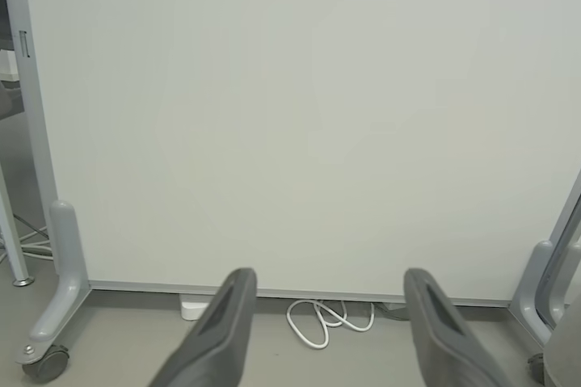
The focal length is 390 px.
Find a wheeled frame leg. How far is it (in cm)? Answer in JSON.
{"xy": [40, 355], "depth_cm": 61.4}
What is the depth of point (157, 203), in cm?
70.4
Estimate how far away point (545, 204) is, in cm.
80.1
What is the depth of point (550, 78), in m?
0.672
